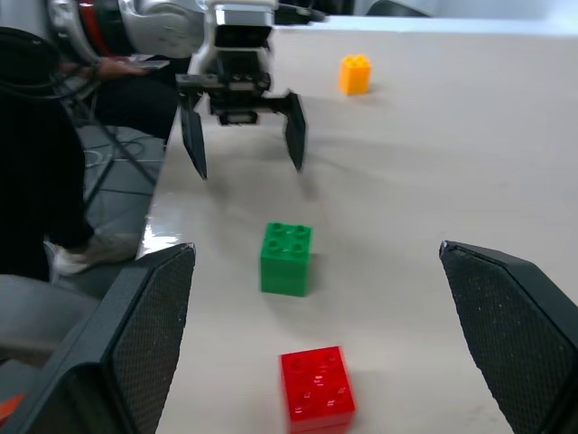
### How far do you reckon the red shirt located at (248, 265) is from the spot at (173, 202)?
I can't answer that: there isn't a red shirt in the photo.

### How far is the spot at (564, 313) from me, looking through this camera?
Maybe 63 mm.

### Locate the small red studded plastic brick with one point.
(314, 388)

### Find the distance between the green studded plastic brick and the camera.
The camera is 214 mm from the green studded plastic brick.

